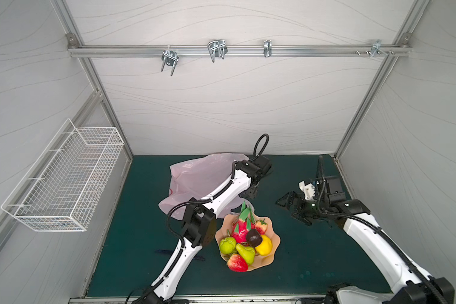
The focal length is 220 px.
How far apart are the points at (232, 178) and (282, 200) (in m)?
0.217
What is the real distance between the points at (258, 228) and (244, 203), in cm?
11.6
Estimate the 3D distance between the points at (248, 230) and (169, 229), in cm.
36.0
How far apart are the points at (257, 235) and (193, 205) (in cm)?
31.5
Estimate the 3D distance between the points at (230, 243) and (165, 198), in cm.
35.0
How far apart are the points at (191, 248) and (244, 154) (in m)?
0.636
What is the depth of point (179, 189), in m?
1.079
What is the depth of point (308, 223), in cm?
75.0
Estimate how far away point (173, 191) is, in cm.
107.4
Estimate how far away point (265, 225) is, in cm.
89.4
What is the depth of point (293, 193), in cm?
73.7
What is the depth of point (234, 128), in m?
1.149
